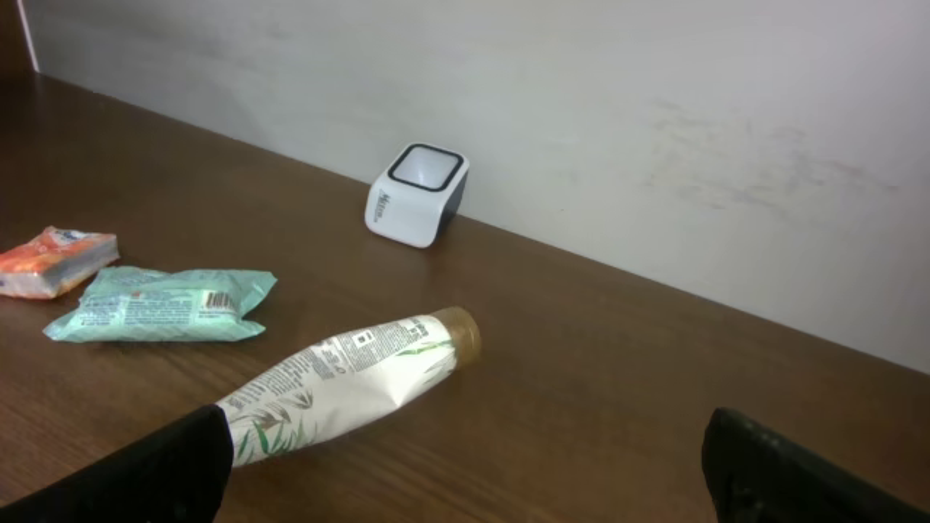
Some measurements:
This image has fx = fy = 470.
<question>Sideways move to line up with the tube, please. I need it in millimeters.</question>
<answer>67 millimetres left</answer>
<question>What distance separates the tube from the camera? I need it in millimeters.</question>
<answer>300 millimetres</answer>
